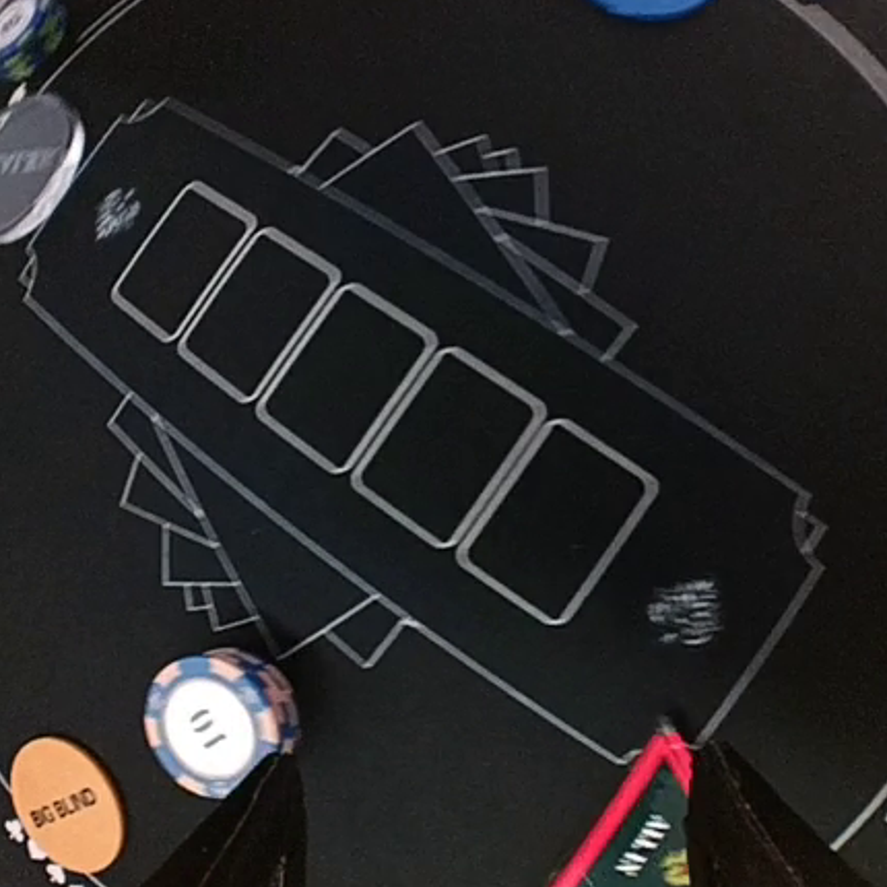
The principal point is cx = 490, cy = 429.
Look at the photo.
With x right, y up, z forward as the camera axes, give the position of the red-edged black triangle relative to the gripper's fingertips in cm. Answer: (3.6, -6.7, 7.1)
